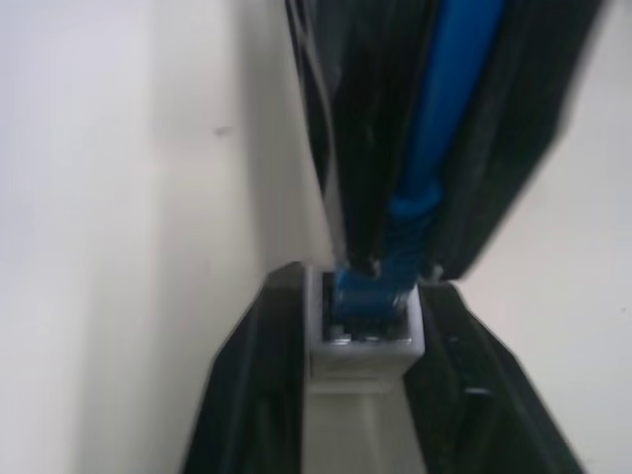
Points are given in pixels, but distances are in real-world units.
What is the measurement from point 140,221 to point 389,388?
3.22 inches

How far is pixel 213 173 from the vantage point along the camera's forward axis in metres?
0.120

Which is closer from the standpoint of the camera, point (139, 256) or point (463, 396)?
point (463, 396)

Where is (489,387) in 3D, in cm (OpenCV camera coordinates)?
(2.7, 2.3, 6.1)

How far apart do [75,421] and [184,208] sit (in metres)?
0.060

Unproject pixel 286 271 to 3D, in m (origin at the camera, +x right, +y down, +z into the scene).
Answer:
(-0.006, 0.007, 0.082)

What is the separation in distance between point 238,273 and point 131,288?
0.094ft

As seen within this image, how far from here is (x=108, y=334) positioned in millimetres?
99

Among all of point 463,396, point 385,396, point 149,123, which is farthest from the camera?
point 149,123

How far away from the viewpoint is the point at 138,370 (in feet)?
0.313

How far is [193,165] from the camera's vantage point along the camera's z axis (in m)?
0.121

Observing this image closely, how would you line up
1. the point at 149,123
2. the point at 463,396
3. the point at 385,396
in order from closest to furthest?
the point at 463,396 < the point at 385,396 < the point at 149,123

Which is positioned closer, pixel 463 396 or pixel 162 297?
pixel 463 396

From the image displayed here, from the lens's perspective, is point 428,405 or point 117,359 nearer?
point 428,405

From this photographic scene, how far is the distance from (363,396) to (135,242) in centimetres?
7.4

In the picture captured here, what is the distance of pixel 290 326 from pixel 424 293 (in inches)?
1.10

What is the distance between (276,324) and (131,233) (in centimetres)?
6.5

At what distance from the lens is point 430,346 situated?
69mm

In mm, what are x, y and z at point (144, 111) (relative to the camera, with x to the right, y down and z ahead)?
(-58, -43, 130)

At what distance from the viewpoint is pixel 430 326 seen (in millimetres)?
70

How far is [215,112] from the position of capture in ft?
0.428

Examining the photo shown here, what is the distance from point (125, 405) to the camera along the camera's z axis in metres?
0.092

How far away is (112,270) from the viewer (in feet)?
0.348
